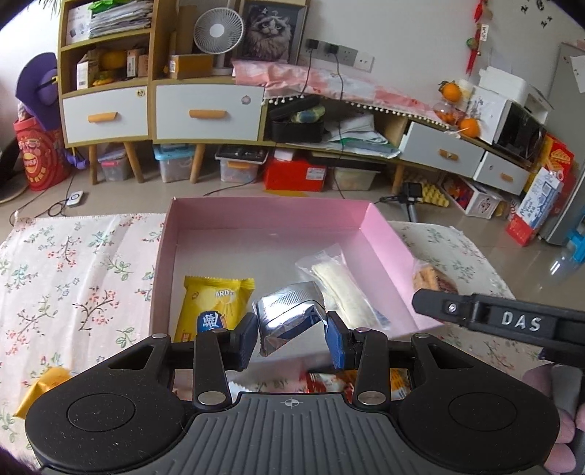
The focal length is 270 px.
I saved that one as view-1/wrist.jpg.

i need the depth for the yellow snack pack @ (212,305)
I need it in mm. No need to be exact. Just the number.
211
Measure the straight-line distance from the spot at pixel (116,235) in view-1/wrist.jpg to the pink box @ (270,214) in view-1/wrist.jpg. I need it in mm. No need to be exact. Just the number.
195
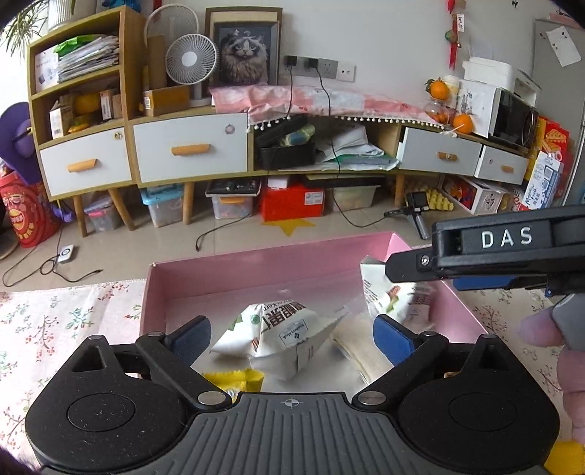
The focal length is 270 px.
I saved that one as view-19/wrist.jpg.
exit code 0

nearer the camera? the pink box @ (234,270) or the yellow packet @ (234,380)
yellow packet
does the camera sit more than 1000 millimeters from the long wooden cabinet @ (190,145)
nope
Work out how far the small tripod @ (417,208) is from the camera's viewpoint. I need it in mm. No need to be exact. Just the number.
925
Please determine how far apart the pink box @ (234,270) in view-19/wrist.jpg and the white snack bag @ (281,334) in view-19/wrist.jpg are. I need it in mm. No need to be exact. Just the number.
97
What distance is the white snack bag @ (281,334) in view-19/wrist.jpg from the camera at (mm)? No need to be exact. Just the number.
171
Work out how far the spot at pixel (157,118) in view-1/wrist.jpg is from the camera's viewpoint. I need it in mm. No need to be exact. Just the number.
760
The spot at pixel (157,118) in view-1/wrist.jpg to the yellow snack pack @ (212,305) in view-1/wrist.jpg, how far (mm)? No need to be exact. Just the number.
837
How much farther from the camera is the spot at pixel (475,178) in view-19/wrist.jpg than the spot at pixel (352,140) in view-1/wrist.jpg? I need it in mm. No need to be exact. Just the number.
232
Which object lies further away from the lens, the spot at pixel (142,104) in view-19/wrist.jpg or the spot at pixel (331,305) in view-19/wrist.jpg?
spot at pixel (142,104) in view-19/wrist.jpg
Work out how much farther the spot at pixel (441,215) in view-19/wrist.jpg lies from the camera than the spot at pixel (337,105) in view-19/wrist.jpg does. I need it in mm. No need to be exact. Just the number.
338
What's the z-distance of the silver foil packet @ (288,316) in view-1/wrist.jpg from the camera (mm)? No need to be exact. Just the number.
136
